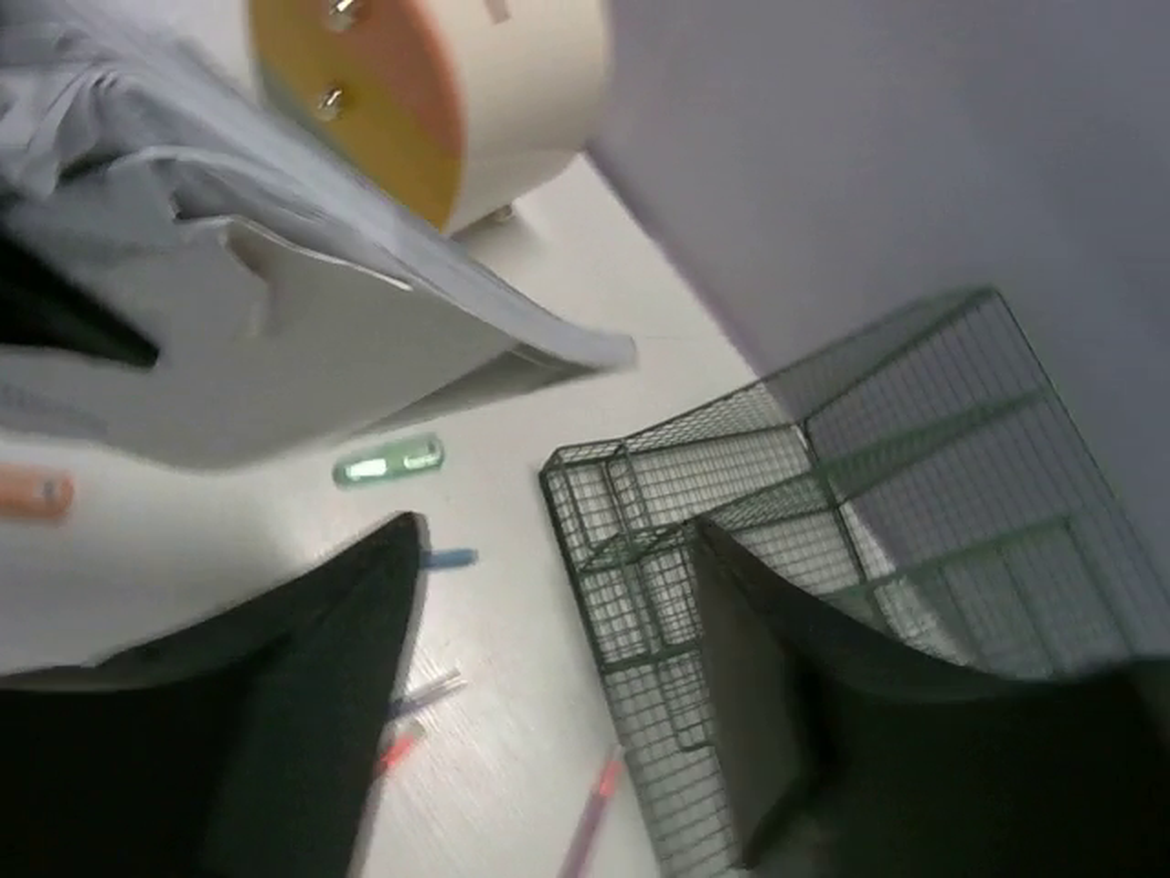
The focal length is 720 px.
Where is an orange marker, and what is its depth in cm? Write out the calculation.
Location: (33, 492)
Edge pixels: (34, 517), (38, 468)
Apparent span = √((38 - 34)² + (517 - 468)²) = 49 px
Real span ≈ 3.2 cm
Distance from the camera = focal length × real span / apparent span = 720 × 3.2 / 49 = 47.0 cm
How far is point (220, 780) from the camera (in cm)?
6.4
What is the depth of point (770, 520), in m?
0.687
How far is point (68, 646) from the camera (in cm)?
44.0
